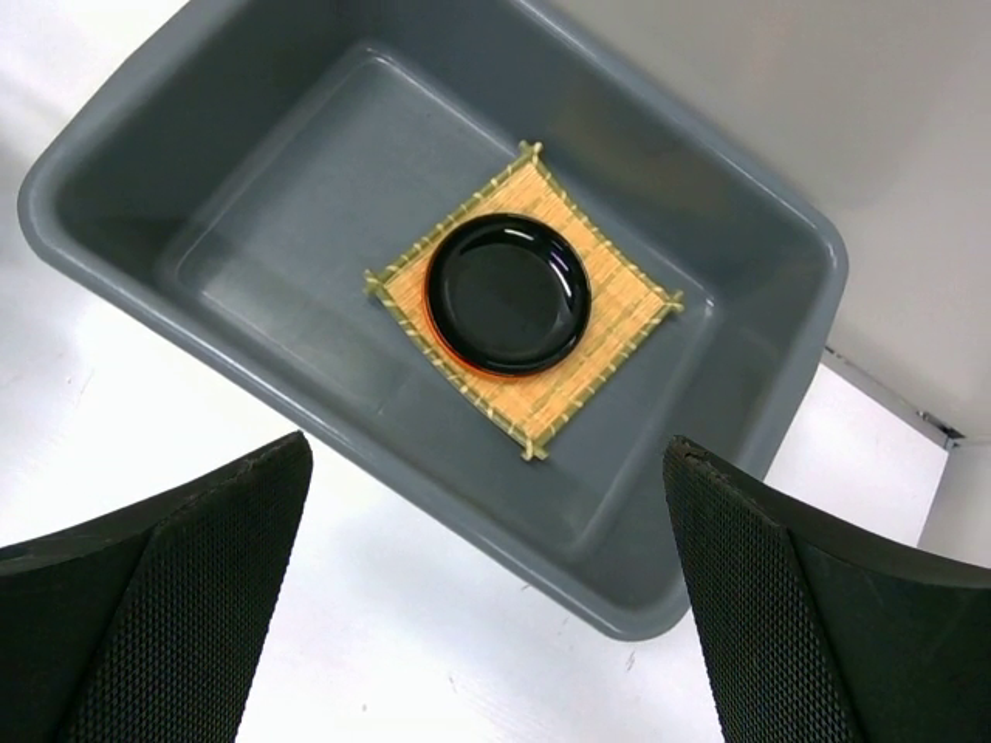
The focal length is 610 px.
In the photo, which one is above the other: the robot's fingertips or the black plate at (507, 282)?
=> the black plate at (507, 282)
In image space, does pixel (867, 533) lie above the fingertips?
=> no
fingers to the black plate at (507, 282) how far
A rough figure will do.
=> 42 centimeters
